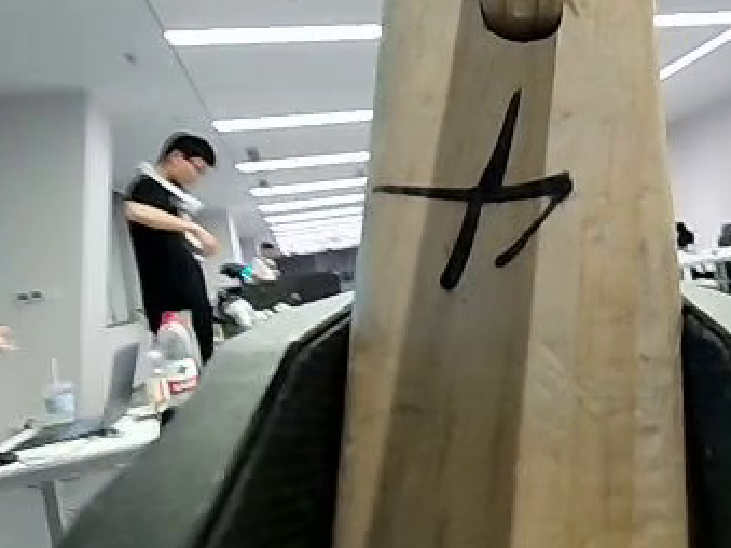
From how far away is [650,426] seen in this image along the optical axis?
0.230 feet

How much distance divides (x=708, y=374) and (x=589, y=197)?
0.083ft

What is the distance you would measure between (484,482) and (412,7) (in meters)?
0.063

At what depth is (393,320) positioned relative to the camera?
0.079 m

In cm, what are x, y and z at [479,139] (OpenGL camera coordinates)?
(1.5, 1.7, -8.3)

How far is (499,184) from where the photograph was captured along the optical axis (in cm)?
8.1

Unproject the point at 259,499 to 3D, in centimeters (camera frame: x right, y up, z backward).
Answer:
(-1.0, -2.2, -6.7)

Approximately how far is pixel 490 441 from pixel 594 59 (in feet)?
0.168

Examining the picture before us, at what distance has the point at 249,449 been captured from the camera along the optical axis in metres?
0.067

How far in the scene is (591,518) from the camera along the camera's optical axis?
70 mm

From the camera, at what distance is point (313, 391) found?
0.078 m

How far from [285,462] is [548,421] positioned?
29mm

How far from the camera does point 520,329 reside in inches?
2.95

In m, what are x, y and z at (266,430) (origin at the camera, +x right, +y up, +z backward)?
(-0.010, -0.016, -0.069)

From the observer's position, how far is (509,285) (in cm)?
7.7

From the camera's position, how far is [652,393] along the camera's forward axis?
2.77 inches

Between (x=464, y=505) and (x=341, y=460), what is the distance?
0.050ft

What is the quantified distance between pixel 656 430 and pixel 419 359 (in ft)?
0.094
